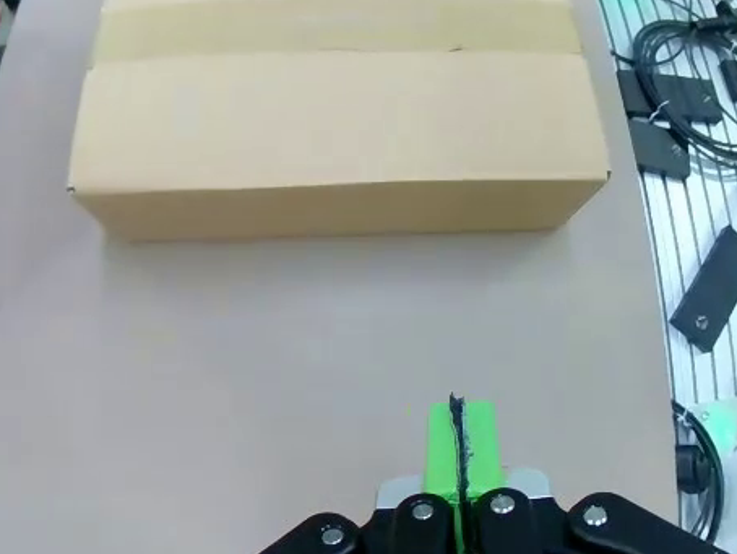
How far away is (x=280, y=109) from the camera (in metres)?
0.359

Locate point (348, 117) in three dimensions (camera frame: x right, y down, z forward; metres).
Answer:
(-0.013, -0.100, 0.360)

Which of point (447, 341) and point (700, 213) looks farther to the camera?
point (700, 213)

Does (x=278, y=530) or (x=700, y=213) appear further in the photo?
(x=700, y=213)

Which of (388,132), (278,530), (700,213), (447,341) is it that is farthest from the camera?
(700,213)

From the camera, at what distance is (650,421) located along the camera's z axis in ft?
1.390

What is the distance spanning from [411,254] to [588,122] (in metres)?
0.165

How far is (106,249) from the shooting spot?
43.7cm

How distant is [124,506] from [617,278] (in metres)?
0.427

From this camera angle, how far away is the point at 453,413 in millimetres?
141

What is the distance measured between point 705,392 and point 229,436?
506mm

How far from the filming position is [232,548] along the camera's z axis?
0.390 meters

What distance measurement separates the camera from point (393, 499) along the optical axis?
11.5cm

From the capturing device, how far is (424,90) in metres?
0.367

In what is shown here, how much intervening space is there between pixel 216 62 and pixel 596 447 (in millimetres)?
392

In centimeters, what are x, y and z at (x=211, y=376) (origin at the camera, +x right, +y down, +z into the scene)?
(-11.6, 7.3, 41.9)

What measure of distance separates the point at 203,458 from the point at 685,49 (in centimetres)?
76.7

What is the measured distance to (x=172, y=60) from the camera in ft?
1.189

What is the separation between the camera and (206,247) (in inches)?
17.37

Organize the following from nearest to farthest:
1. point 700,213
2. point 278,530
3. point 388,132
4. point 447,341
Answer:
point 388,132 < point 278,530 < point 447,341 < point 700,213

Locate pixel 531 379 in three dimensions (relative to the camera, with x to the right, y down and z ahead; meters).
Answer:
(0.123, 0.078, 0.429)

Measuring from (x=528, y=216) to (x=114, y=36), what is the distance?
1.077 ft

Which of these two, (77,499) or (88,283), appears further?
(88,283)
